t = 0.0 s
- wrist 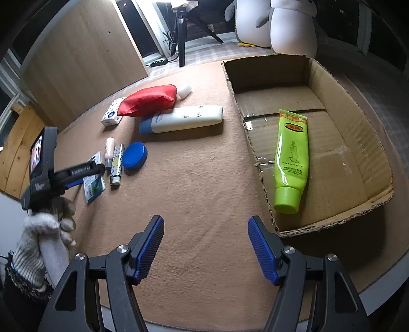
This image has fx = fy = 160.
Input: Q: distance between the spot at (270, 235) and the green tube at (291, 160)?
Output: ~4.3 inches
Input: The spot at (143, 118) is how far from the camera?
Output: I'd say 9.9 inches.
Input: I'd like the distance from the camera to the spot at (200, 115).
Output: Depth: 8.5 inches.
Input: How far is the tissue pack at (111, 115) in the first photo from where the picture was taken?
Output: Maybe 11.7 inches.
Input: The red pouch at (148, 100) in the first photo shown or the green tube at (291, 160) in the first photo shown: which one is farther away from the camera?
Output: The red pouch is farther.
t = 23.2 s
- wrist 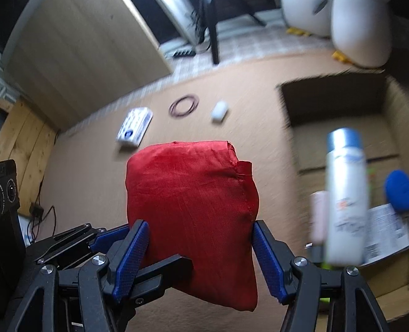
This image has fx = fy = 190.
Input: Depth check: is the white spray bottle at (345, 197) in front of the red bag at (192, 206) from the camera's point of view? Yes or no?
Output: no
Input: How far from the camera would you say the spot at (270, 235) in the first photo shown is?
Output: About 3.3 inches.
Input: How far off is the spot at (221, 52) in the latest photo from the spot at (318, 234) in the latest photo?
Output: I'd say 15.8 inches.
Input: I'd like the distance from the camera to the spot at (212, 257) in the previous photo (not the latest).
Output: About 6.4 inches from the camera.
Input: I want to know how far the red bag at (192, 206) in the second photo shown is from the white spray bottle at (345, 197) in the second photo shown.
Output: Close to 5.3 inches.
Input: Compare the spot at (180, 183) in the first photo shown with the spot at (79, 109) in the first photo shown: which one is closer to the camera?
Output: The nearer one is the spot at (180, 183) in the first photo shown.
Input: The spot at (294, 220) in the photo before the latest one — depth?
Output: I'd say 5.9 inches.
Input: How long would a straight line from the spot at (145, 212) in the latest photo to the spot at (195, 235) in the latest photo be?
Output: 1.4 inches or so.
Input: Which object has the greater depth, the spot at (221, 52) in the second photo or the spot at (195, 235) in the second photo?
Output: The spot at (221, 52) in the second photo, it's more distant.
